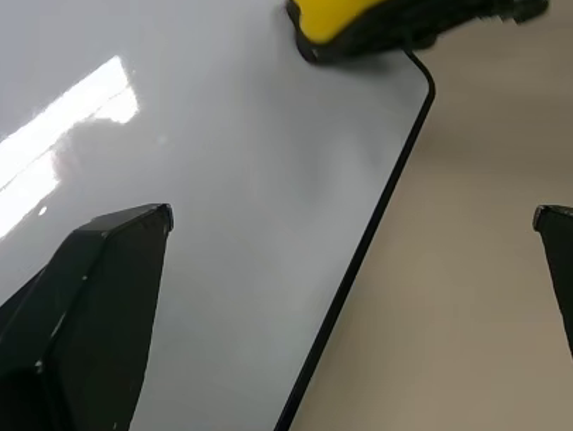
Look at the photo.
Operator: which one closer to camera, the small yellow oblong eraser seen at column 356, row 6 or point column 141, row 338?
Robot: Point column 141, row 338 is closer.
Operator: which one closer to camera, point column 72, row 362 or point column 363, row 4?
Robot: Point column 72, row 362 is closer.
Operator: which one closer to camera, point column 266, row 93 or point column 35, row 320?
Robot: Point column 35, row 320 is closer.
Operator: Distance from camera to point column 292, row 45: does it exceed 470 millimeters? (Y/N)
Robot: N
